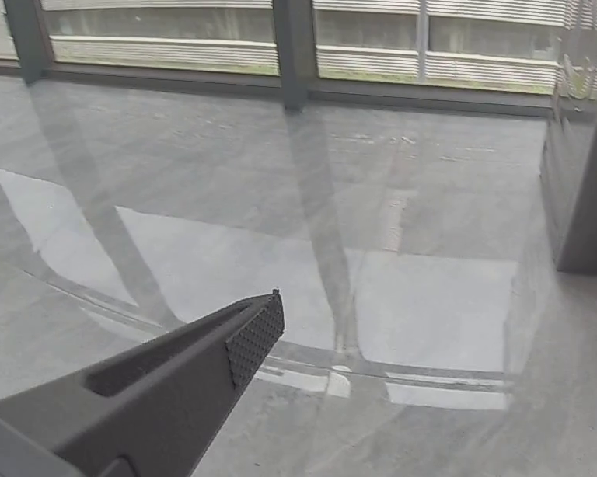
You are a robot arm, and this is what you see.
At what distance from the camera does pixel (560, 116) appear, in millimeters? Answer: I'd say 684 mm.
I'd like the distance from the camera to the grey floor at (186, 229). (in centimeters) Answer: 101.4 cm from the camera.
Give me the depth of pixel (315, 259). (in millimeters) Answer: I'd estimate 887 mm.
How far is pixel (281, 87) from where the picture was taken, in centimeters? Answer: Its depth is about 132.4 cm.
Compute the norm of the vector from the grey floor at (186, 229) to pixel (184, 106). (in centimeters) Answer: 67.6 cm
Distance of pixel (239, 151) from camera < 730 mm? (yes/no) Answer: No
